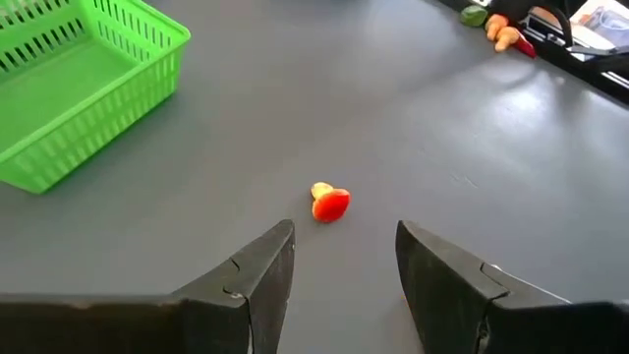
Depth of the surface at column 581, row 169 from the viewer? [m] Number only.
0.355

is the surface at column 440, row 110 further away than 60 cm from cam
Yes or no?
no

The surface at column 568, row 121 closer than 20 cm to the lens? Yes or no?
no

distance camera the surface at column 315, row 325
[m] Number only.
0.207

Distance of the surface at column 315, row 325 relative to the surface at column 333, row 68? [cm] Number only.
24.8

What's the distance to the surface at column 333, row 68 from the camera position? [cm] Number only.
33.4

